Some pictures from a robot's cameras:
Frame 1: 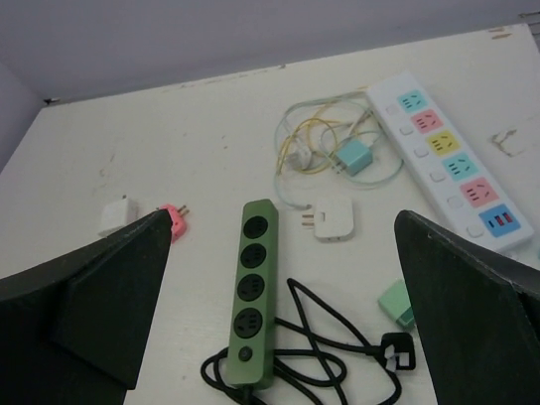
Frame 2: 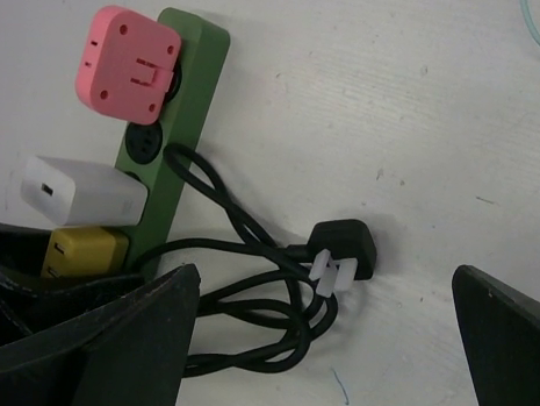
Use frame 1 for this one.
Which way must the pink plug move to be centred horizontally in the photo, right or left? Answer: right
